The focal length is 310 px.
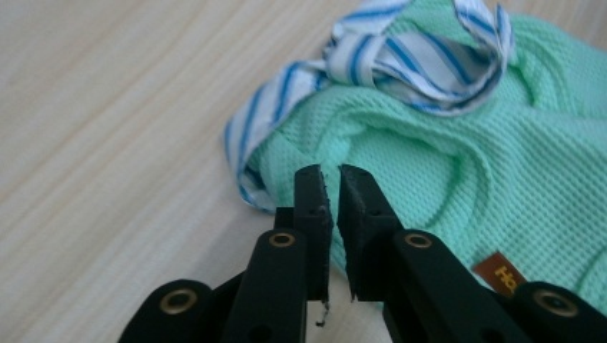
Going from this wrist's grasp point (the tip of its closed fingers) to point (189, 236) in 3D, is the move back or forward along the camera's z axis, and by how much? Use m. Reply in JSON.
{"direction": "forward", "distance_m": 0.020}

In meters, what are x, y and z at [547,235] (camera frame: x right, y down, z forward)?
(0.086, 0.023, 0.108)

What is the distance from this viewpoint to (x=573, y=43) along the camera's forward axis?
14.5 cm

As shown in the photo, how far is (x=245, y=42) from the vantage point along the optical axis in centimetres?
16.4

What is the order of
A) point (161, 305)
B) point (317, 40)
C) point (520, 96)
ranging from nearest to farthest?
point (161, 305), point (520, 96), point (317, 40)

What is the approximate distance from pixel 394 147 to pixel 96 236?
134mm

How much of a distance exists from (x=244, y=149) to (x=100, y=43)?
114mm

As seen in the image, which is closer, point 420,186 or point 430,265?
point 430,265

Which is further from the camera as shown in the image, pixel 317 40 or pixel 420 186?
pixel 317 40

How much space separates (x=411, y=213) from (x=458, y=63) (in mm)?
69

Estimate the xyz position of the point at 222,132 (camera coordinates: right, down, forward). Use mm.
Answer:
(-38, -18, 148)

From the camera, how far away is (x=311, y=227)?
78 mm

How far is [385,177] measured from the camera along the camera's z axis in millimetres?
126

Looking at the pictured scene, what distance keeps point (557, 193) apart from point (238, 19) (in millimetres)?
167

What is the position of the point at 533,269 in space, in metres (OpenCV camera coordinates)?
(0.079, 0.034, 0.105)

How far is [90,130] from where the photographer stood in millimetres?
150

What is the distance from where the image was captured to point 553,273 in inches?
4.06

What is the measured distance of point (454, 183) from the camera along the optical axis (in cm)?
12.2

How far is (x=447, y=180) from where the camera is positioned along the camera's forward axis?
12.3cm

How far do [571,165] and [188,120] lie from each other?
0.515ft

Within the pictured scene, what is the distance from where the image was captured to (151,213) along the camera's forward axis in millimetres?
136

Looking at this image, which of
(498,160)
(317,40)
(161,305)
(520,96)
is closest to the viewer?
(161,305)

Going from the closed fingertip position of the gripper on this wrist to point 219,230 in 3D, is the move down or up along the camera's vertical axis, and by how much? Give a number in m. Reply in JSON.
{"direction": "down", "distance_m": 0.019}

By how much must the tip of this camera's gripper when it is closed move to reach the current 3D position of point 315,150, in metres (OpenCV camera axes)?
(-0.005, -0.015, 0.010)

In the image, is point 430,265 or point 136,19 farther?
point 136,19

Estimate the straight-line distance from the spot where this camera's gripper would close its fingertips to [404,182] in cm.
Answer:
3.3

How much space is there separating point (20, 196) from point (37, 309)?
5.2 cm
